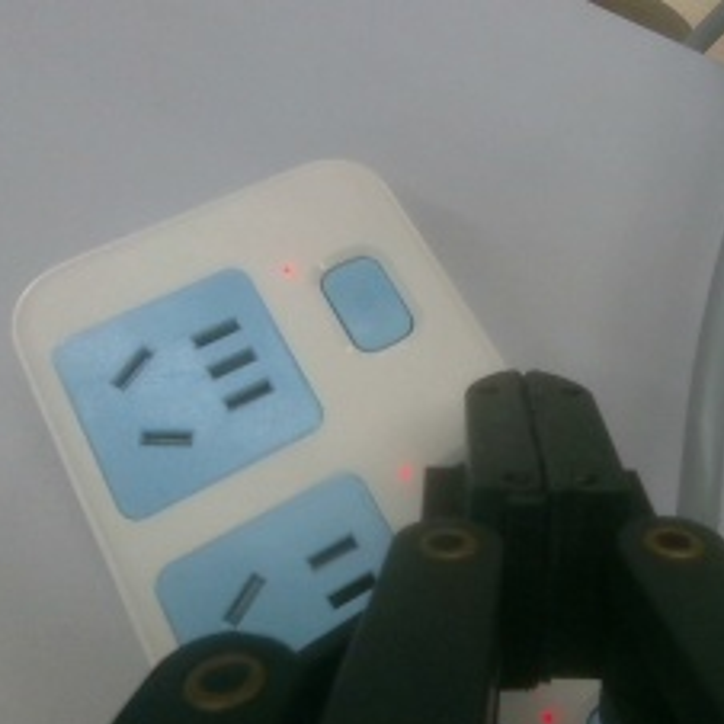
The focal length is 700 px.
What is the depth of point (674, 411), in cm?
15.3
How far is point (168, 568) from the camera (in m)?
0.10
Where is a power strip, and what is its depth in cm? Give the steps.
Location: (216, 418)
Edge pixels: (81, 497), (480, 329)
Size in pixels = sqrt((480 - 81)**2 + (497 - 329)**2) = 433 px
Real size ~ 6.9 cm
Depth = focal length * real size / size in pixels = 700 * 6.9 / 433 = 11.2 cm
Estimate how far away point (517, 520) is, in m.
0.08
